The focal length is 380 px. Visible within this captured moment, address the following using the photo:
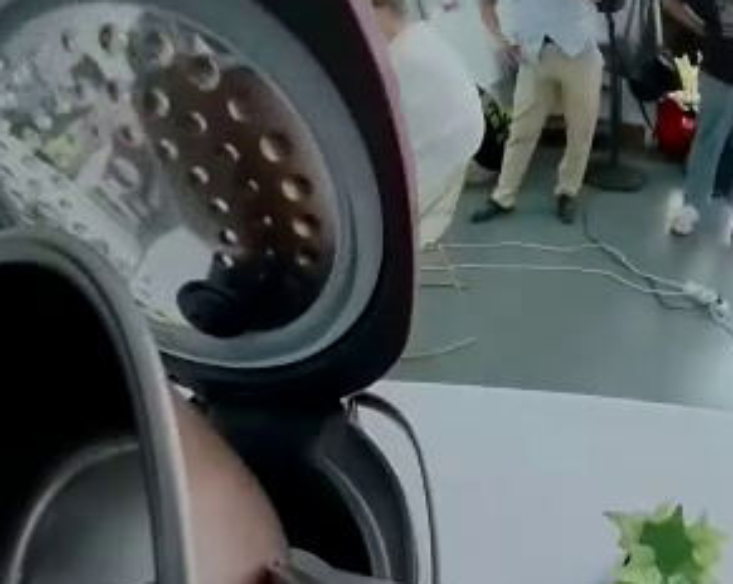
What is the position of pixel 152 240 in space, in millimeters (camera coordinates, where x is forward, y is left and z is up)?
(182, 109, 31)

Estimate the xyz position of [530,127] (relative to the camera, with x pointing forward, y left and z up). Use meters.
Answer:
(1.867, -0.806, 0.814)

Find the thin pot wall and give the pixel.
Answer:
[177, 532]

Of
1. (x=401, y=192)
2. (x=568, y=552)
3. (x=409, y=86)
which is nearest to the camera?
(x=401, y=192)

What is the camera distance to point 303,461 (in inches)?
8.35

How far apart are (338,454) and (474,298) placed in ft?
5.139

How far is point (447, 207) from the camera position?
3.938 ft

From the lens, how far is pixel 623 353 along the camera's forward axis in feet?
4.258

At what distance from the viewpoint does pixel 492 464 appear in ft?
1.209

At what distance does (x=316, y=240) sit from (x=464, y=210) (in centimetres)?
229.5

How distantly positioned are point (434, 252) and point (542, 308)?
654 millimetres

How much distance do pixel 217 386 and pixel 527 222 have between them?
2117 mm

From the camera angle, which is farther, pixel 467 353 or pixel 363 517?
pixel 467 353

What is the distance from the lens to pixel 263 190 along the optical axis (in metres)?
0.152

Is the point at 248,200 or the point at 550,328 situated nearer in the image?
the point at 248,200

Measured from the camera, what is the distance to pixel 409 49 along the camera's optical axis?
3.127 feet

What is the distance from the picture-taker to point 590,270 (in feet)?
5.503

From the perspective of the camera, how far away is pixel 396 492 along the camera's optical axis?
0.615 feet
